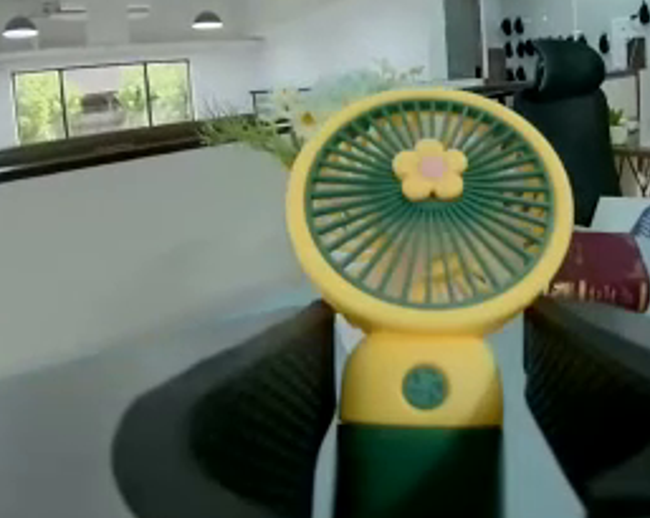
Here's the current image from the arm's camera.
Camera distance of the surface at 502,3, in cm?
382.0 centimeters
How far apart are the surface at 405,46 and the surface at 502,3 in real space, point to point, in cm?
170.7 centimeters
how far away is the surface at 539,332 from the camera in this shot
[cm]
8.4 centimeters
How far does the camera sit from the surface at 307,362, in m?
0.093 meters
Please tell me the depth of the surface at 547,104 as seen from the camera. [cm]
84.0 centimeters
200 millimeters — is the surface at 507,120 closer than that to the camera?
Yes
